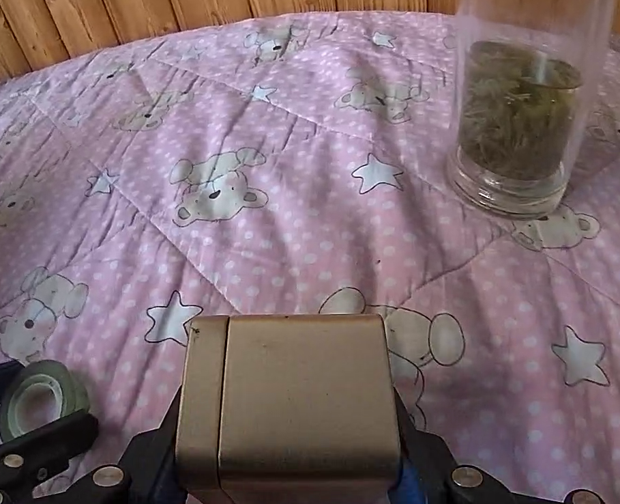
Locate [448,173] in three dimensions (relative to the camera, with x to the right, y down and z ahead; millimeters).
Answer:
(73, -42, 212)

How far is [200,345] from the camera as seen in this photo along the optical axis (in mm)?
100

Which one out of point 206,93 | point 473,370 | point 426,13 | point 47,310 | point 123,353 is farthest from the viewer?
point 426,13

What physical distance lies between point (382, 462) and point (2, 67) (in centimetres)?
71.7

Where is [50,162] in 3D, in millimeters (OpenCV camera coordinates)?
(-205, -76, 284)

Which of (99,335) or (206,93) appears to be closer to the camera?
(99,335)

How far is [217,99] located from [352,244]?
173 millimetres

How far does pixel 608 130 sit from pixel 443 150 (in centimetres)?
13.3

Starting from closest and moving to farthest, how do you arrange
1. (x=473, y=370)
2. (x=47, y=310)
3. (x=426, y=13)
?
(x=473, y=370) → (x=47, y=310) → (x=426, y=13)

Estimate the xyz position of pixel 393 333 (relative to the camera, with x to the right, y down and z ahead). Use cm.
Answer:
(3.2, 3.1, 15.8)

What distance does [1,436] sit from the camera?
0.448 feet

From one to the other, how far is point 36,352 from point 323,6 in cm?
39.1

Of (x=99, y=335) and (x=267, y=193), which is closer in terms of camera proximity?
(x=99, y=335)

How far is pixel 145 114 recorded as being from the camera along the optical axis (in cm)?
29.9

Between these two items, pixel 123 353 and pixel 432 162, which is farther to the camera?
pixel 432 162

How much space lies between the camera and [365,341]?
10.2 cm

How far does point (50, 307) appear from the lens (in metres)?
0.19

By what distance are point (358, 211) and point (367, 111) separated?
88mm

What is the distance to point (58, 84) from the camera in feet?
1.29

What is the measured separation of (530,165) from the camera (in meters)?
0.17

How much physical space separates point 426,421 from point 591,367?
0.07 meters

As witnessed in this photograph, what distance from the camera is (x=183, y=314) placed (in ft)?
0.58

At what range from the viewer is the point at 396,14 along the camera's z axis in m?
0.35
